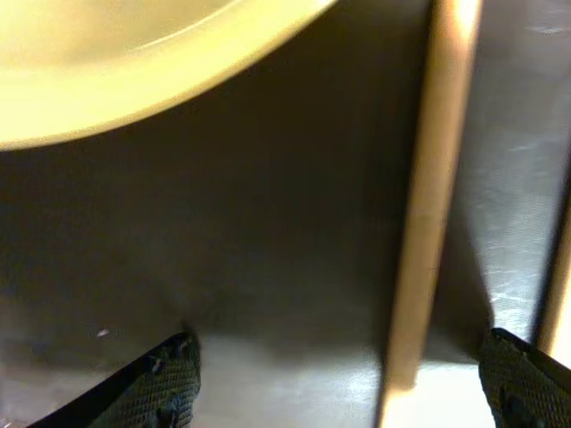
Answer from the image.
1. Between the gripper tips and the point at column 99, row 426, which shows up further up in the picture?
The gripper tips
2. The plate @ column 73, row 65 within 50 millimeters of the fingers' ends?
No
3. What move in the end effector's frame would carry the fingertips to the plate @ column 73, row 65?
51 millimeters left; 65 millimeters up; 10 millimeters forward
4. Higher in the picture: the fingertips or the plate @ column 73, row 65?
The plate @ column 73, row 65
